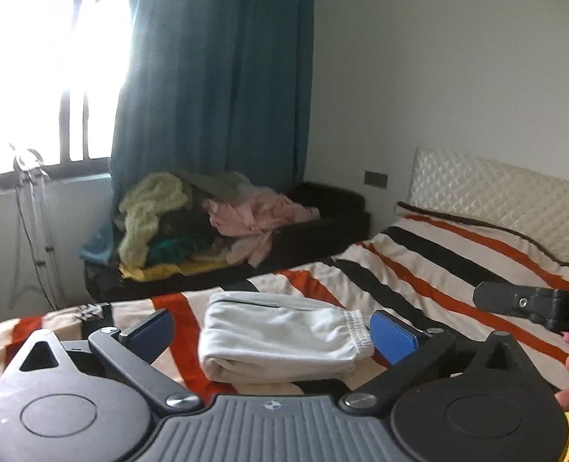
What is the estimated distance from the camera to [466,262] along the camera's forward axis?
99.4 centimetres

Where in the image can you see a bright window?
[33, 74]

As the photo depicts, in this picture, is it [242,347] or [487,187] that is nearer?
[242,347]

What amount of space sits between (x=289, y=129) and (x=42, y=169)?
1654 mm

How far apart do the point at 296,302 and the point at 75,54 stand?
1.872 m

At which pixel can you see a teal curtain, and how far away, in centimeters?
(217,78), 169.5 centimeters

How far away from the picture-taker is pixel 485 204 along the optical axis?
115.9 cm

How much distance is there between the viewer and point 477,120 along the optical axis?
120.4 centimetres

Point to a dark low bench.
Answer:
[311,229]

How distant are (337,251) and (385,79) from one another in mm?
1080

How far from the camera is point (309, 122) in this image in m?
2.194

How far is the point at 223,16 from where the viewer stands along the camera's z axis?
1.585 meters

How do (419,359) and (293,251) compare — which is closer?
(419,359)

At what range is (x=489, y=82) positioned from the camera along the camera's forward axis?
1.103 m

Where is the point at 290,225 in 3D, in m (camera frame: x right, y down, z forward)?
(0.031, -0.028, 1.531)

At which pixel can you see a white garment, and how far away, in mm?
[282, 333], 643 mm

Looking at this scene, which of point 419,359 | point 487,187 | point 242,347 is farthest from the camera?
point 487,187

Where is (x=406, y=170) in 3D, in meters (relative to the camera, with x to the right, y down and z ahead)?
(0.687, -0.342, 1.596)

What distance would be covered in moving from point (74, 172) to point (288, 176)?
4.854 ft

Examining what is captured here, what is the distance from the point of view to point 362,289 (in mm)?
925

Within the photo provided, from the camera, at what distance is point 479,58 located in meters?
1.109
